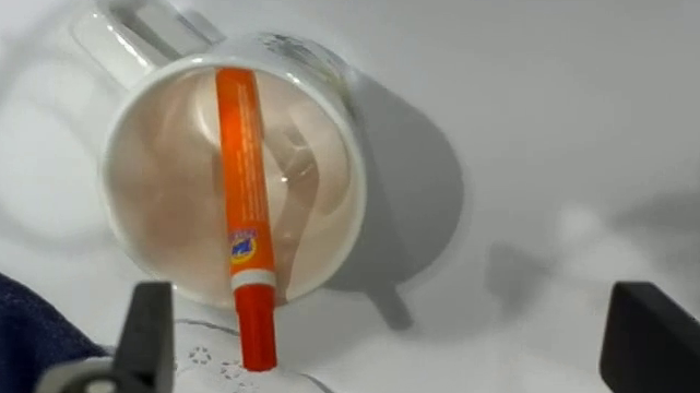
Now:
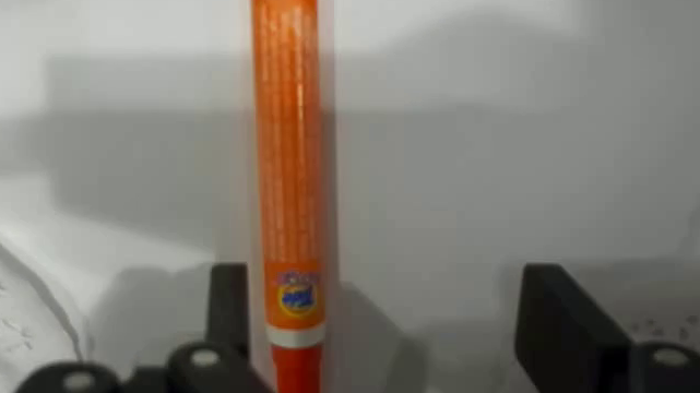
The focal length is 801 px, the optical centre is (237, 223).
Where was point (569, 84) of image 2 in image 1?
hidden
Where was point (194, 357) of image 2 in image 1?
on the gripper
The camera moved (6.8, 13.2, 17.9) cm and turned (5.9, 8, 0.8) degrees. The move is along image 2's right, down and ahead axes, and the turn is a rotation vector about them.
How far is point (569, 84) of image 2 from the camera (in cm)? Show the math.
Match in image 1: hidden, so can't triangulate
Depth by eye ≈ 20.6 cm
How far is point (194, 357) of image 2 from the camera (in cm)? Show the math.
Match in image 1: it moves with the camera, so can't triangulate
Depth by eye ≈ 12.3 cm
